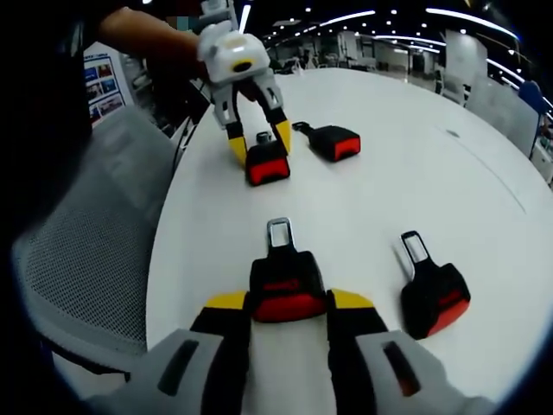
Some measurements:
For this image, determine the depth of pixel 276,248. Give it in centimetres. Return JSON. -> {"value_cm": 14.8}
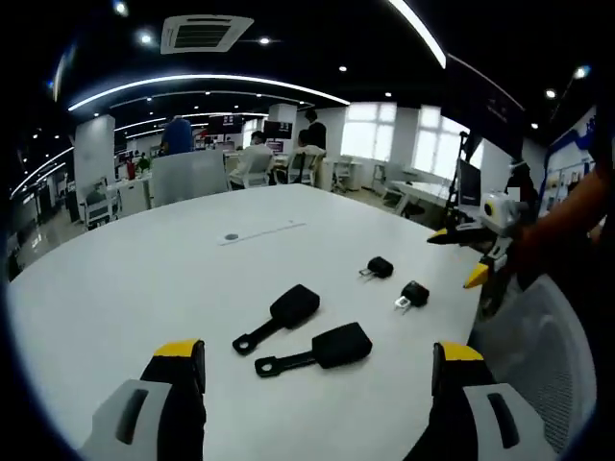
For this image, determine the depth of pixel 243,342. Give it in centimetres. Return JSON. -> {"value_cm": 25.1}
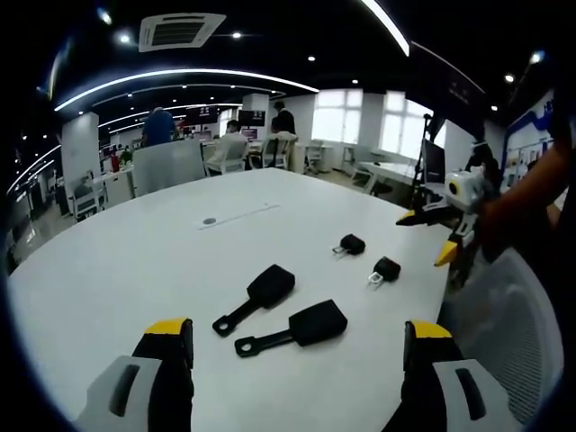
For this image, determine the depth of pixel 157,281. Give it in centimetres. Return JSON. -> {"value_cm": 29.5}
